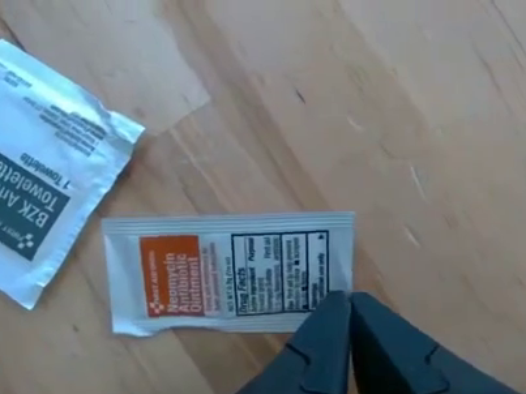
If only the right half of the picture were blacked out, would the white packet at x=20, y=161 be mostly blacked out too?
no
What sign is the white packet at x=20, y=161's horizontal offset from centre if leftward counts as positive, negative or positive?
positive
